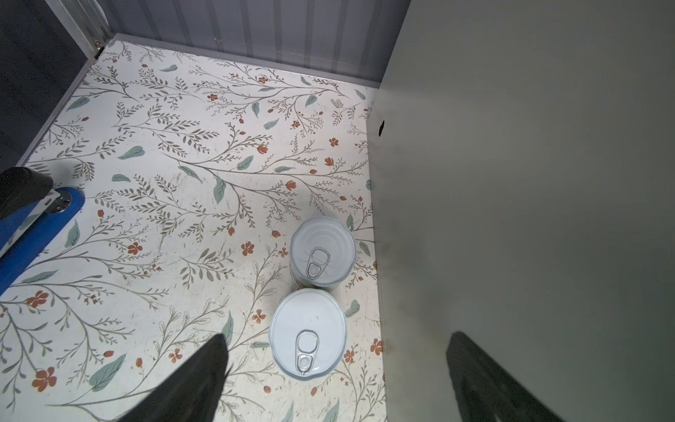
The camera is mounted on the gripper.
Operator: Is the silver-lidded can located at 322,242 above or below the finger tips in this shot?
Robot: above
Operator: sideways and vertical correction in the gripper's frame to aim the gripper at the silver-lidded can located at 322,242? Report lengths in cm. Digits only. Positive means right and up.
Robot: [-1.5, -6.1]
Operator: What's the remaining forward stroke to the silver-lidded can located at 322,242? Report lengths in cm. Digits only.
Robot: 16.2
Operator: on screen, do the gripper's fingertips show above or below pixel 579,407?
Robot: above
